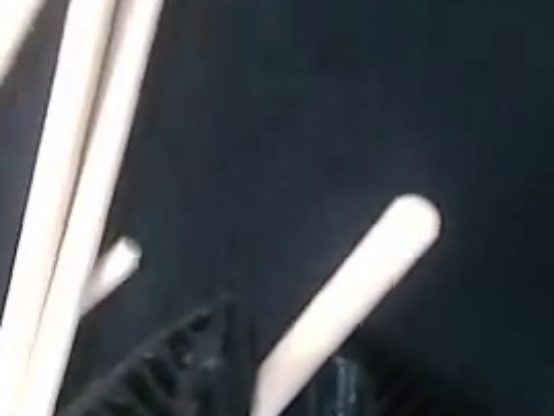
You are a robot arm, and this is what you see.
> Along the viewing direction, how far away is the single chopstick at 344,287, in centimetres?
15.4 centimetres
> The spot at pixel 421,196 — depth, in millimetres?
148 millimetres
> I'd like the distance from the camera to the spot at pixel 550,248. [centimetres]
14.8 centimetres
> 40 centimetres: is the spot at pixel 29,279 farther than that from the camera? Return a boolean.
False
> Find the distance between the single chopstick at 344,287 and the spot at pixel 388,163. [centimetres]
2.2 centimetres
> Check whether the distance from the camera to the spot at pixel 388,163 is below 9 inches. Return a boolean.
True
